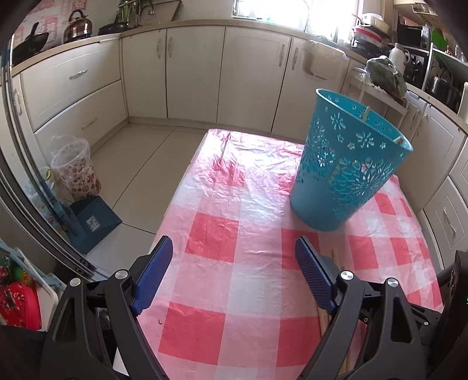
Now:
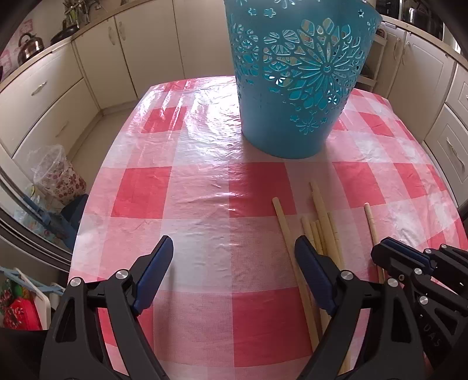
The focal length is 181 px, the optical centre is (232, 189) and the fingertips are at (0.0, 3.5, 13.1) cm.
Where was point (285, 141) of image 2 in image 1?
[323, 220]
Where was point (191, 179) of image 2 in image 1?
[255, 236]
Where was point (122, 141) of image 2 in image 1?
[190, 183]
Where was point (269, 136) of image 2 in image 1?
[313, 214]
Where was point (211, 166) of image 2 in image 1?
[269, 228]
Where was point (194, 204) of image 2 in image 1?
[257, 255]
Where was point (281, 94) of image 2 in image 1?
[334, 194]
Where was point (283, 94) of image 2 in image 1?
[335, 194]
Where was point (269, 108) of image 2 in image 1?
[322, 199]
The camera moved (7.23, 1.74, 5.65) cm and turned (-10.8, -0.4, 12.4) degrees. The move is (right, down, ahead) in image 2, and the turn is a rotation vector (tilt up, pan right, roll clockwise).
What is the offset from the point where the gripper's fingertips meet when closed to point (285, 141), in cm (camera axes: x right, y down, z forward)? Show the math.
Same point in image 1: (323, 220)
Lens distortion: too large to triangulate
Depth by eye ≈ 15.4 cm
Right of the camera ≈ 4.8 cm
Down from the camera ≈ -4.4 cm
Offset = (right, down, depth) − fingertips = (4.8, -4.4, 15.4) − (0.0, 3.5, 13.1) = (4.8, -7.9, 2.3) cm
Between the fingers? no
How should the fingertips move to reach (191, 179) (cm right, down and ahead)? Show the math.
Same point in image 1: (255, 236)
Lens distortion: small
Without the rotation = (255, 236) rotated by (10.8, 0.4, -12.4) degrees = (261, 195)
Disparity in x = 261 − 191 = 70 px
Pixels from centre = 261 − 232 = 29 px
Depth = (focal length × move right − pixels from centre × move ahead) / disparity = (181 × 7.23 − 29 × 5.65) / 70 = (1308.63 − 163.85) / 70 = 1144.78 / 70 = 16.4 cm
Right of the camera = (x − centre x) × depth / focal length = (191 − 232) × 16.4 / 181 = -3.7 cm
Down from the camera = (y − centre y) × depth / focal length = (179 − 189) × 16.4 / 181 = -0.9 cm
Offset = (right, down, depth) − fingertips = (-3.7, -0.9, 16.4) − (0.0, 3.5, 13.1) = (-3.7, -4.4, 3.3) cm
Between the fingers? no
